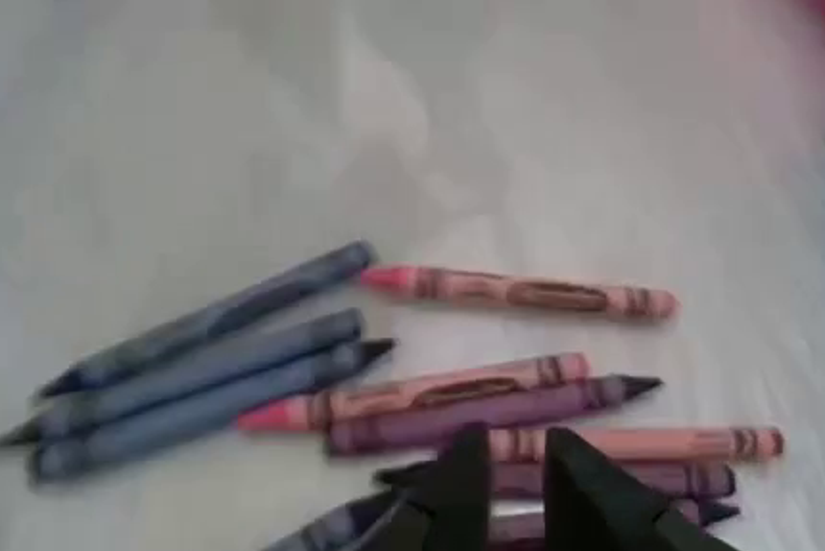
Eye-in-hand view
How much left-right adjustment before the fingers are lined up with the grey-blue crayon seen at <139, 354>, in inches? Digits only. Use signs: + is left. 3.8
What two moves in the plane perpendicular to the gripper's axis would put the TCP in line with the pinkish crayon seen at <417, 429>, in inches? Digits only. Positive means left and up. [0.8, -0.9]
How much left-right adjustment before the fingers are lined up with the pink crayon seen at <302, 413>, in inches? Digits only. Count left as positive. 2.0
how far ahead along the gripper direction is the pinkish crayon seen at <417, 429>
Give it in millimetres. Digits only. 50
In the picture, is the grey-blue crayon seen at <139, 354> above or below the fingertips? above
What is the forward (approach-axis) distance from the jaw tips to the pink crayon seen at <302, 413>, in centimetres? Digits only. 5.0
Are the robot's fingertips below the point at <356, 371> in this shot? yes
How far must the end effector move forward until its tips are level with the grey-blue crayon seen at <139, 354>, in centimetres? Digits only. 6.0
